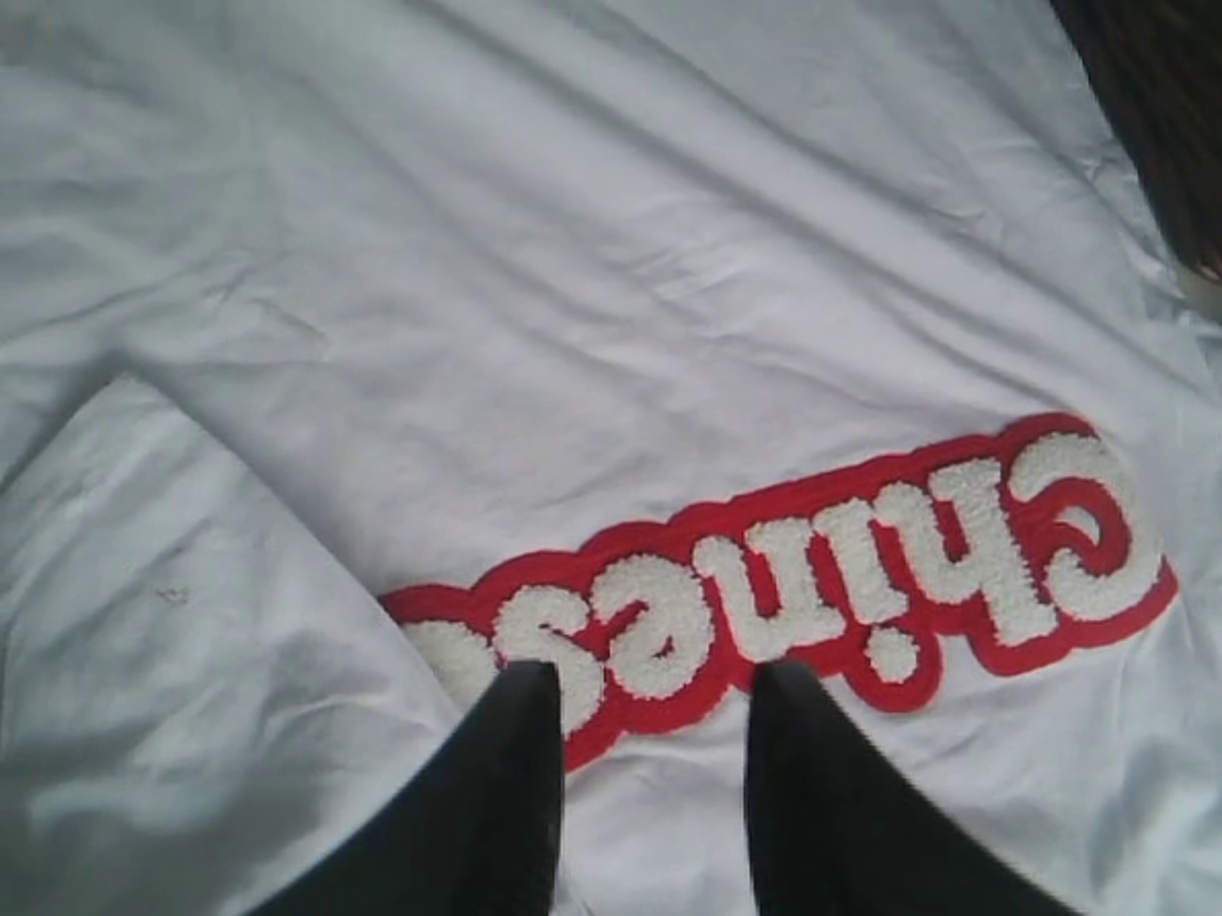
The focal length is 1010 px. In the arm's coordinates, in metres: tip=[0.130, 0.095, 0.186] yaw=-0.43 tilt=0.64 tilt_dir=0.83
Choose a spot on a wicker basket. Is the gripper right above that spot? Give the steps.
Wicker basket: at (1200, 83)
Going straight down, the gripper lands at: (497, 718)
Offset right in the image: about 0.274 m
Offset up in the image: about 0.257 m
Image right, in the arm's axes = (cos(yaw), sin(yaw)) = (cos(-0.43), sin(-0.43)) = (0.909, -0.417)
Image up, in the arm's axes = (-sin(yaw), cos(yaw)) = (0.417, 0.909)
Move = offset right * image right + offset up * image up = 0.274 * (0.909, -0.417) + 0.257 * (0.417, 0.909) = (0.356, 0.119) m
New position = tip + move = (0.130, 0.095) + (0.356, 0.119) = (0.486, 0.214) m
Length of the move = sqrt(0.356^2 + 0.119^2) = 0.375 m
Lined up (within 0.02 m)? 0.375 >= 0.02, so no
